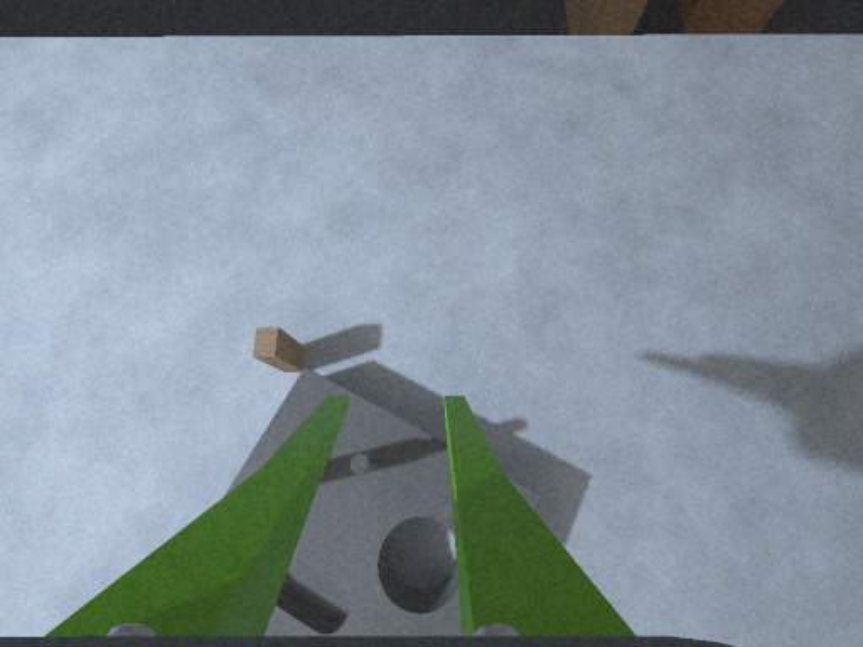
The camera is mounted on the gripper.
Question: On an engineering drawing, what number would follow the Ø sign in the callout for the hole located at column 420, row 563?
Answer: About 49 mm

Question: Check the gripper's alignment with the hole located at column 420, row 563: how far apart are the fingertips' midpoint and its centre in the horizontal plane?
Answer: About 81 mm

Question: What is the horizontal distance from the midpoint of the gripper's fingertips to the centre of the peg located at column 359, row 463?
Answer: About 34 mm

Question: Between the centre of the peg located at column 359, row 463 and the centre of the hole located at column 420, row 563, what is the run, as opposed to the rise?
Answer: About 64 mm

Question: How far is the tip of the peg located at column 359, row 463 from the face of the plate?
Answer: About 50 mm

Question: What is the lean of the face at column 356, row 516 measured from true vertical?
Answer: About 90°

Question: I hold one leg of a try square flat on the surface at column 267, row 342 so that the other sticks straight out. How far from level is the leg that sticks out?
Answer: About 89°

